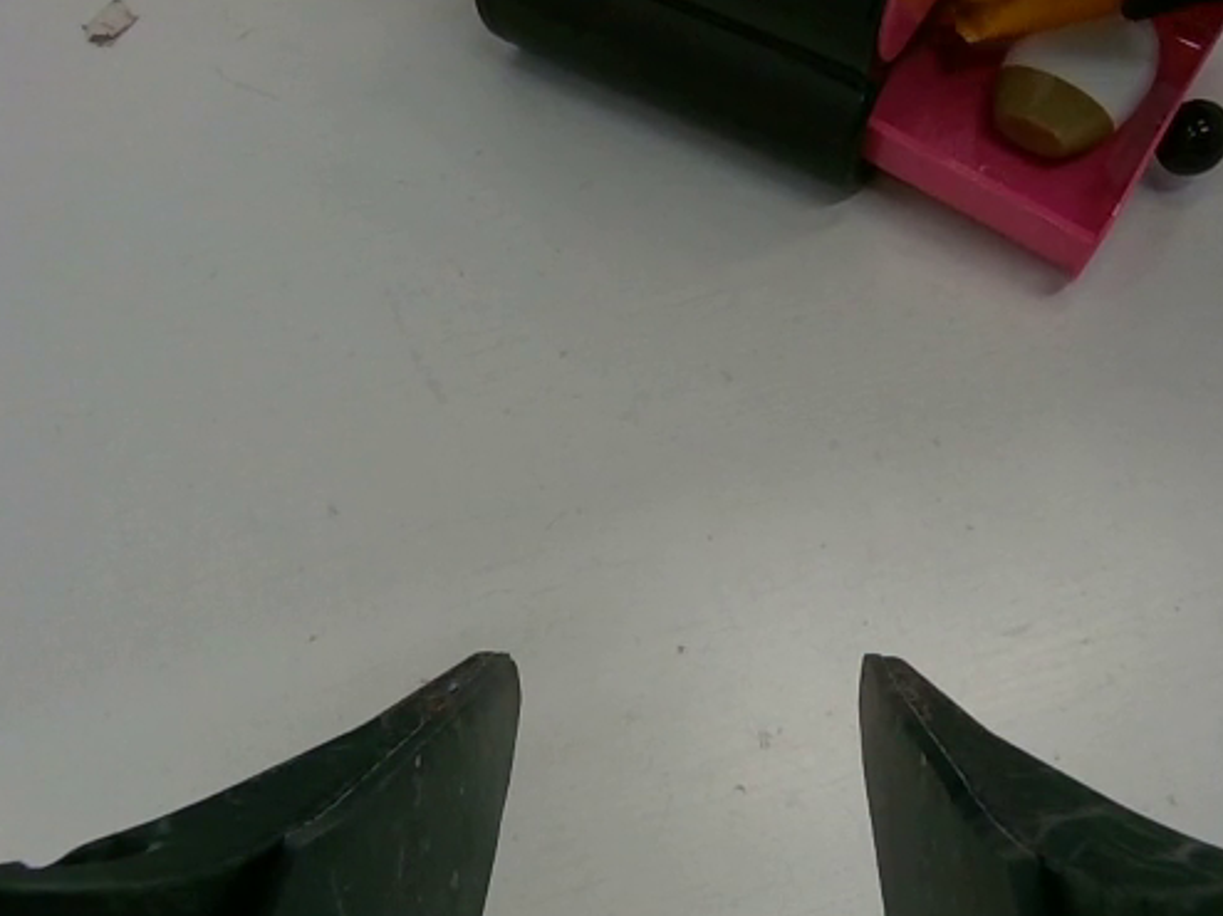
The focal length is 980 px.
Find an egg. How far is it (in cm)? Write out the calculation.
Pixel: (1070, 87)
Endpoints: (993, 109), (1155, 73)
Apparent size = sqrt((1155 - 993)**2 + (109 - 73)**2) = 166 px
Actual size ~ 7.2 cm
Distance = focal length * actual size / apparent size = 980 * 7.2 / 166 = 42.5 cm
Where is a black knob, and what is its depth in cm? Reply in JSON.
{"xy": [1197, 142], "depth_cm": 40.4}
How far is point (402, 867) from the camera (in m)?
0.098
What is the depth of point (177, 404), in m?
0.403
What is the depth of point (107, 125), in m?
0.457
